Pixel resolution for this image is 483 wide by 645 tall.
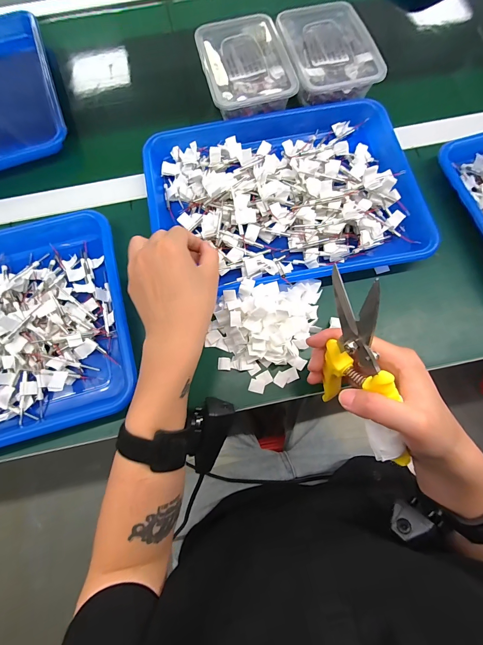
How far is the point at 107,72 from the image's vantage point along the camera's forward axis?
486 millimetres

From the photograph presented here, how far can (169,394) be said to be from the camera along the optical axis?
0.25 meters

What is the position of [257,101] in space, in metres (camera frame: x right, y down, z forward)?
(0.021, -0.287, 0.381)

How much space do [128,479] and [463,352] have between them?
14.65 inches

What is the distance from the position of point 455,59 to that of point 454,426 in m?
0.70

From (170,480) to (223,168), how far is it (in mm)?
365

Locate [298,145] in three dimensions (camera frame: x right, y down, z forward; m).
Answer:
(0.079, -0.246, 0.409)

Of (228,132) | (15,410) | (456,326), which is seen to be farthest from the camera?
(228,132)

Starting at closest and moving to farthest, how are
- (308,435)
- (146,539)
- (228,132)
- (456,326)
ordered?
(146,539)
(456,326)
(228,132)
(308,435)

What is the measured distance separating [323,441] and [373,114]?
50.4 centimetres

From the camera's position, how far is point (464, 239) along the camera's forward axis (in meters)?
0.38

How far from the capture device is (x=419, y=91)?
605 mm

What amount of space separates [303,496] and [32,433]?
0.32m

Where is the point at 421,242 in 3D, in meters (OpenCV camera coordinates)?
(0.216, -0.097, 0.352)

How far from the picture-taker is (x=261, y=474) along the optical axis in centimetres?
43.9

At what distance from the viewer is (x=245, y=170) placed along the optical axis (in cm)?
37.9

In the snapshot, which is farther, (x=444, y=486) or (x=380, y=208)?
(x=380, y=208)

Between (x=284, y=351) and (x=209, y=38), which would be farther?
(x=209, y=38)

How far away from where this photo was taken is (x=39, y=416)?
31.5cm

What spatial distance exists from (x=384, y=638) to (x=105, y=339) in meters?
0.34

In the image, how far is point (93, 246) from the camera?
0.38 metres

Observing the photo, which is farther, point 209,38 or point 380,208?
point 209,38

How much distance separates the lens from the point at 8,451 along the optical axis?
0.33m
